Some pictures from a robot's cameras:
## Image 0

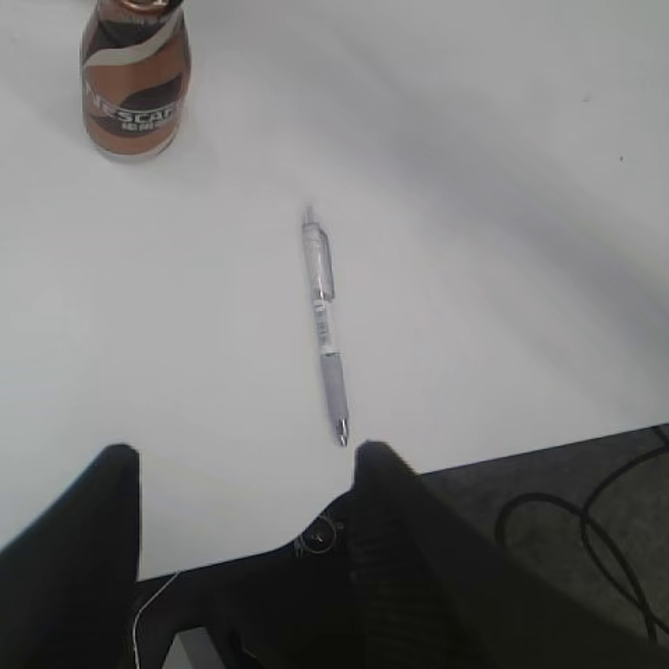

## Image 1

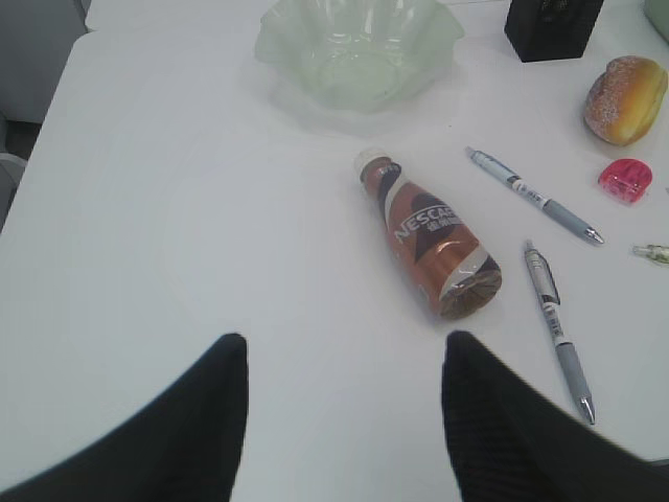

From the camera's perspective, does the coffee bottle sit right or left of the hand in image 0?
left
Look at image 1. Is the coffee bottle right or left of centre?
right
